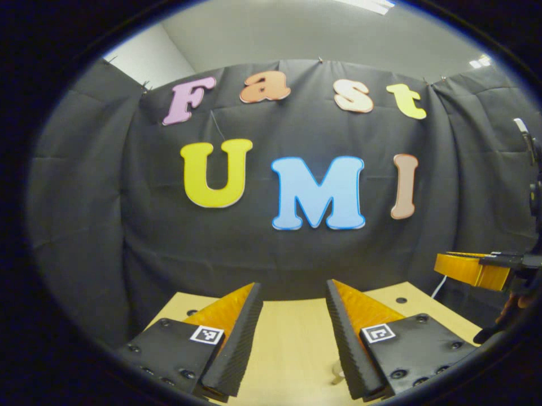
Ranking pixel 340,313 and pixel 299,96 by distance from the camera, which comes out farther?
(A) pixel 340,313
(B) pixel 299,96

(B)

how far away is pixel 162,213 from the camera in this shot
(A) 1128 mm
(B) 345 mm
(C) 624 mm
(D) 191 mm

(C)

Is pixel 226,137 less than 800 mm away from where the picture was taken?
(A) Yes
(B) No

(A)

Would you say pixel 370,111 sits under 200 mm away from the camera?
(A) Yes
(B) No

(B)

